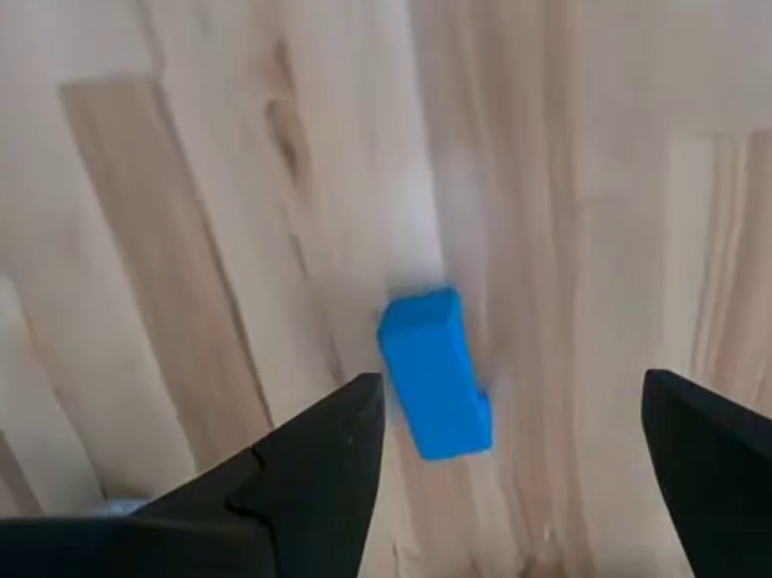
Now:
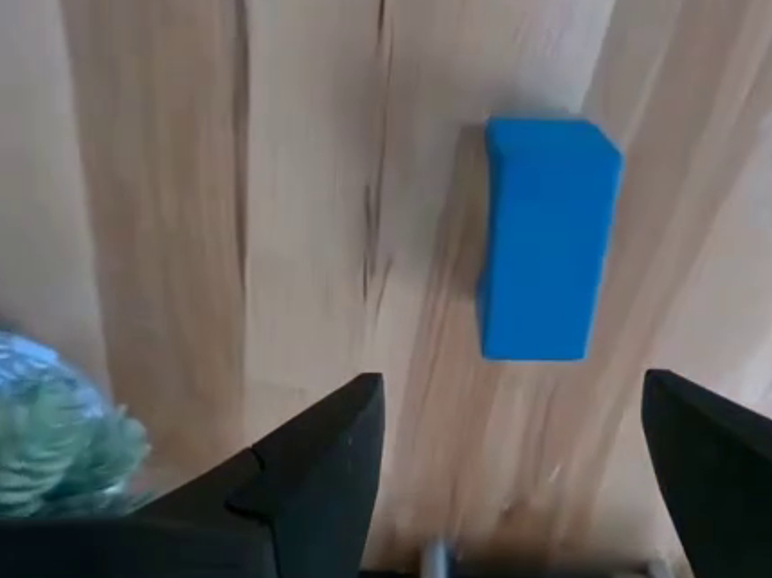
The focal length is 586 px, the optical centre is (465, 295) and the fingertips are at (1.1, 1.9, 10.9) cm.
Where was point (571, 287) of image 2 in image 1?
[459, 401]
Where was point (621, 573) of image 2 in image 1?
out of view
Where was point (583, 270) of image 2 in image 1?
[462, 389]
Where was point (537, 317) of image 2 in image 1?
[446, 426]
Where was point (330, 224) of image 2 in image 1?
[314, 390]
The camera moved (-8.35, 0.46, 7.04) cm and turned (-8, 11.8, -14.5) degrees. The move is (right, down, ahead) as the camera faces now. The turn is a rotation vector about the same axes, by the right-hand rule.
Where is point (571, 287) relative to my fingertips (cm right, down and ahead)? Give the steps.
Same point in image 1: (459, 401)
Lens distortion: small
With the camera's turn undone = (459, 401) rotated by (8, -11.8, 14.5) degrees = (322, 300)
Parallax in x = 322 - 571 = -249 px
Pixels from centre = 322 - 465 = -143 px
Depth = (focal length * move right - pixels from centre * move ahead) / parallax = (586 * (-8.35) - (-143) * 7.04) / (-249) = (-4893.1 - (-1006.72)) / (-249) = -3886.38 / (-249) = 15.6 cm
Right of the camera = (x - centre x) * depth / focal length = (571 - 465) * 15.6 / 586 = 2.8 cm
Down from the camera = (y - centre y) * depth / focal length = (287 - 295) * 15.6 / 586 = -0.2 cm
Offset = (right, down, depth) - fingertips = (2.8, -0.2, 15.6) - (1.1, 1.9, 10.9) = (1.7, -2.1, 4.7) cm
Between the fingers? no
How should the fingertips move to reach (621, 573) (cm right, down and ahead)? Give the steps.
Same point in image 1: out of view, so can't triangulate
Depth: about 27.9 cm
Right of the camera: about 7.5 cm
Down from the camera: about 13.4 cm
Offset = (right, down, depth) - fingertips = (7.5, 13.4, 27.9) - (1.1, 1.9, 10.9) = (6.4, 11.5, 17.0) cm
Between the fingers? no
